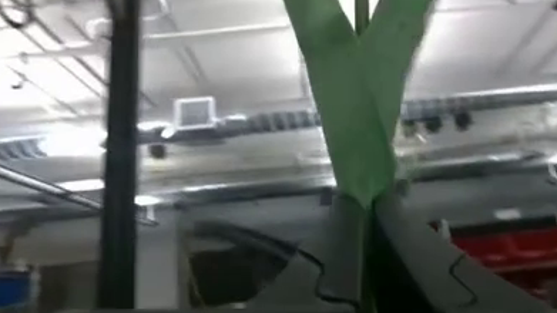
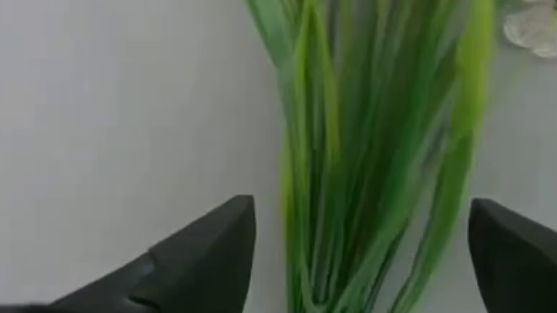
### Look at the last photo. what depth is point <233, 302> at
approximately 0.3 feet

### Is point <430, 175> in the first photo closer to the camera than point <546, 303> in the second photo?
no

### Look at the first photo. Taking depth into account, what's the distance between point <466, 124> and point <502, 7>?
approximately 5.3 feet

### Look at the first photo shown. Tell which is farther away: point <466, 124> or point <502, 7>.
point <466, 124>

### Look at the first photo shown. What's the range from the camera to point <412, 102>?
approximately 13.9 feet

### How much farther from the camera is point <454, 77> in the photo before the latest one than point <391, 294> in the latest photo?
12.6 feet

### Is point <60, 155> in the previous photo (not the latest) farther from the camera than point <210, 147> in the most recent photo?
yes

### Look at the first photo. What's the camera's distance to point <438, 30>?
approximately 11.1 feet

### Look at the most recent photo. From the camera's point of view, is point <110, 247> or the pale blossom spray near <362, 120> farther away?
point <110, 247>

